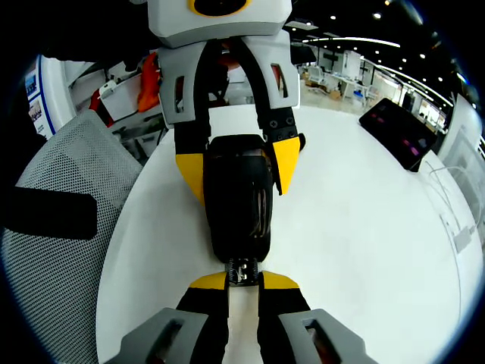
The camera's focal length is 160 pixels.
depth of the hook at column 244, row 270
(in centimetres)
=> 11.9 centimetres
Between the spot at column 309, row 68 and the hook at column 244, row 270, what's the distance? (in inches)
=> 170.4 inches
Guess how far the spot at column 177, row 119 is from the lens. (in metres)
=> 0.096 metres
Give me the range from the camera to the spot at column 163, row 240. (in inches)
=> 6.0 inches
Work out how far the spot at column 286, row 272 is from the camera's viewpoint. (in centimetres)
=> 12.8 centimetres
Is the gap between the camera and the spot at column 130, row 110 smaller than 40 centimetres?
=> No
